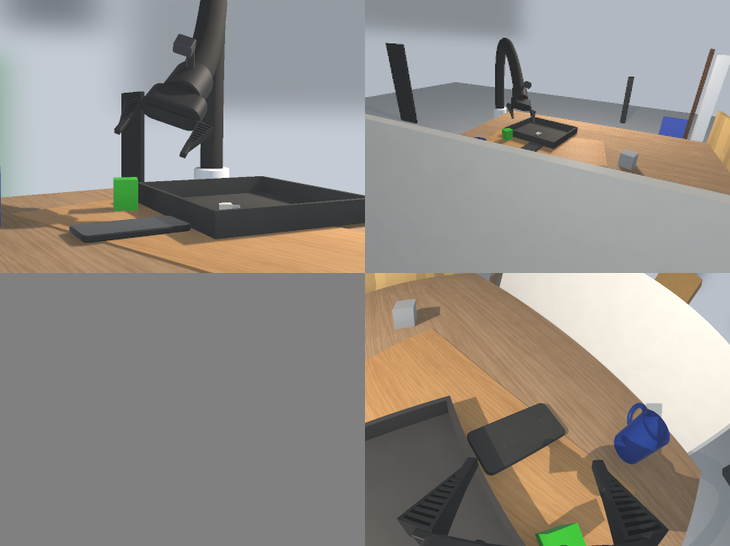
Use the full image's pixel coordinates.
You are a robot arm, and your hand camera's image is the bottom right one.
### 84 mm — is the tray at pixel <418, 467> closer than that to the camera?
no

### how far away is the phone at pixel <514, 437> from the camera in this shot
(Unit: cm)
26.4 cm

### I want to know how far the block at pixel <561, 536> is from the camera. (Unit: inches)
6.5 in

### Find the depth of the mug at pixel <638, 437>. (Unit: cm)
27.9 cm

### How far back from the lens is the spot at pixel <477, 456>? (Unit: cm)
22.9 cm

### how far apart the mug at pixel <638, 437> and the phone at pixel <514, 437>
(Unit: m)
0.195 m

